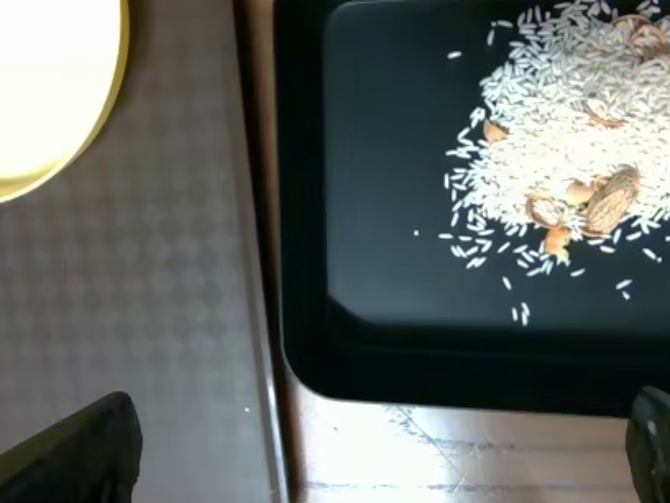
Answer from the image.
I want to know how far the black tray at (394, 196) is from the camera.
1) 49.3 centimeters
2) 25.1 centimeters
2
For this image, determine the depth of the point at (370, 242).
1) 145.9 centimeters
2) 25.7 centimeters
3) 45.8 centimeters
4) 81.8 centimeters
2
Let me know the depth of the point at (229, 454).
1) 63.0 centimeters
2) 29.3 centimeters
2
